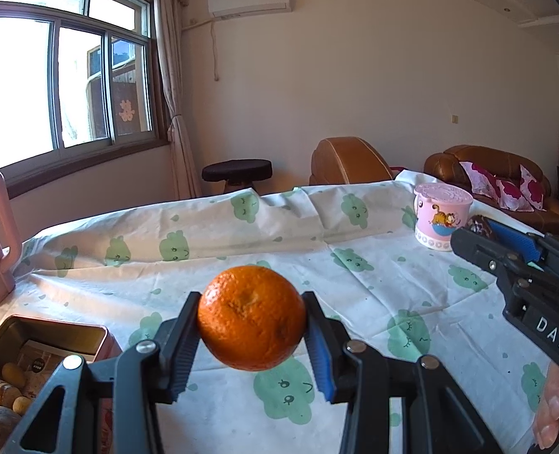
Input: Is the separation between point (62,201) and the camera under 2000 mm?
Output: Yes.
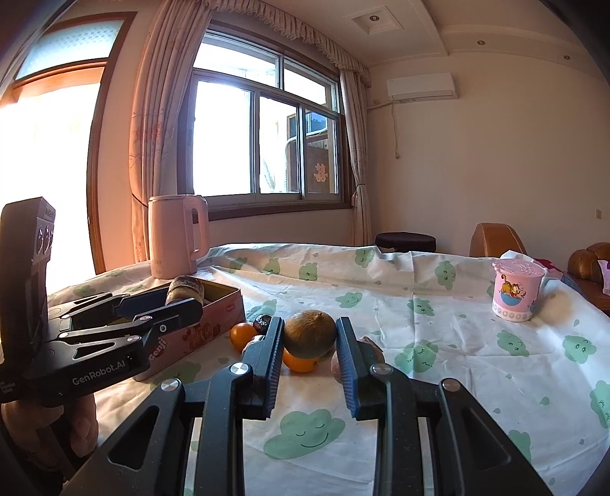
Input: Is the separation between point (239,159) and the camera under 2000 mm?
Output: Yes.
